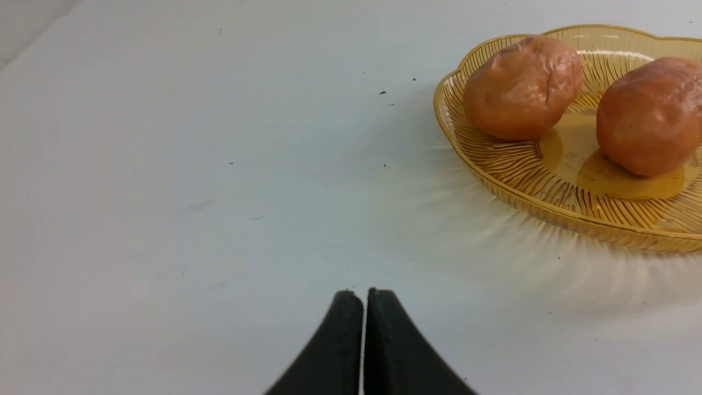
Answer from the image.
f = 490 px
Subtracting the depth of pixel [424, 288] from that of pixel [229, 211] gives 5.2 cm.
In this image, the depth of pixel [598, 198] is roughly 31.2 cm.
Measured from the camera, the closer of pixel [504, 192] and pixel [305, 73] is pixel [504, 192].
The vector from pixel [424, 288] to pixel [229, 211] has a length of 13.9 cm.
The z-distance from the camera to pixel [304, 151] is 37.3 cm.
Looking through the camera, pixel [511, 71] is about 32.0 cm away.
